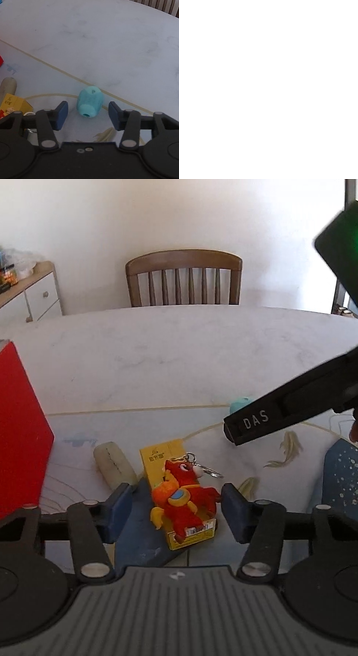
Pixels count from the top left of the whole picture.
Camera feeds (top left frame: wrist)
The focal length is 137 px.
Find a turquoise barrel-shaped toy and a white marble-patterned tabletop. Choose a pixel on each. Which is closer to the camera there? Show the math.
Turquoise barrel-shaped toy: at (90, 101), depth ≈ 15.5 cm
White marble-patterned tabletop: at (110, 42), depth ≈ 24.1 cm
Depths: 15.5 < 24.1
Closer: turquoise barrel-shaped toy
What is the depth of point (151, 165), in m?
0.04
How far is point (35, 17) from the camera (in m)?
0.32
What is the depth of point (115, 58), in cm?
21.9
